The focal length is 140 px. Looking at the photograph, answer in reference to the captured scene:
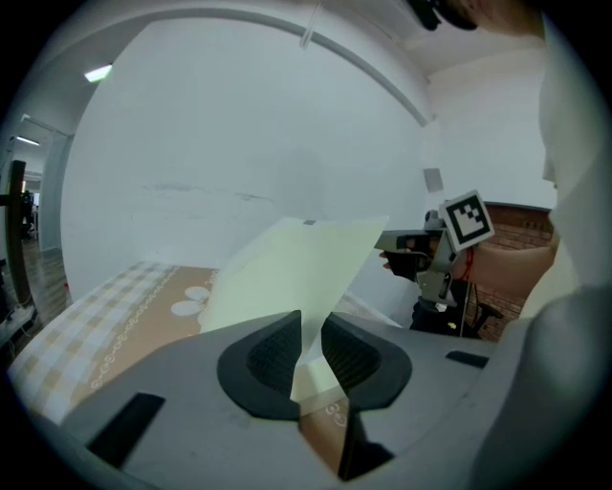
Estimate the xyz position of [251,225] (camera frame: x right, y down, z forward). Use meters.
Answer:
(-0.216, -0.067, 0.525)

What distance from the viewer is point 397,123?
765mm

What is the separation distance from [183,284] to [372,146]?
1056 mm

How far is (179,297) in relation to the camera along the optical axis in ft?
0.90

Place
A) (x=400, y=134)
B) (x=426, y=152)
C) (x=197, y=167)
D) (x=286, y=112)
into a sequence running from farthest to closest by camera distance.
(x=426, y=152), (x=400, y=134), (x=286, y=112), (x=197, y=167)

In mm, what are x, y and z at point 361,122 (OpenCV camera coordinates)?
(297, -672, 642)

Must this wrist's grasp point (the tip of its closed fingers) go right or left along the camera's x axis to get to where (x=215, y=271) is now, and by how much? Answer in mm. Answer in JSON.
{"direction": "left", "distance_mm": 348}

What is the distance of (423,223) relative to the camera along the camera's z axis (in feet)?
3.56

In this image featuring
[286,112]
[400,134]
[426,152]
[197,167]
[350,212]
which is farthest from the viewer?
[426,152]

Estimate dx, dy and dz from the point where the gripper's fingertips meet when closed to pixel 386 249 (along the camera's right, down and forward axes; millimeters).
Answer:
(116, -43, 103)

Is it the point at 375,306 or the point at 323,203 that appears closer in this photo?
the point at 323,203

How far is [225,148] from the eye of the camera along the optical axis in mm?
428

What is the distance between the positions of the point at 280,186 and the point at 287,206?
3.32 inches

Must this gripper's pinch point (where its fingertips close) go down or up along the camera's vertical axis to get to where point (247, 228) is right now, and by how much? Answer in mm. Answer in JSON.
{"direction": "up", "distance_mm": 110}

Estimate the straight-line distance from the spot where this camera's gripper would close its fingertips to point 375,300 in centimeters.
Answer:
101.4

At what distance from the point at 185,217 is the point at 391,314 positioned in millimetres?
1552

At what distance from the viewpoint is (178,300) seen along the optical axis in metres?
0.26

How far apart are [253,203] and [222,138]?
0.915 feet

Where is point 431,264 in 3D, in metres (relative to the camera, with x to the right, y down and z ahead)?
(0.172, 0.030, 0.165)

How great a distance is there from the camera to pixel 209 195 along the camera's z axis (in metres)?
0.44

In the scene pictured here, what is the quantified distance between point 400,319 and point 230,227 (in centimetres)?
164.3

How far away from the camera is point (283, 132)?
500 millimetres

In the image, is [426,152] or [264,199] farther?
[426,152]

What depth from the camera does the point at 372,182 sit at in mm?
737

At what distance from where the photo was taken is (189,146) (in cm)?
37.1

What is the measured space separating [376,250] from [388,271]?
0.25m

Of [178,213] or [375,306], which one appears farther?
[375,306]
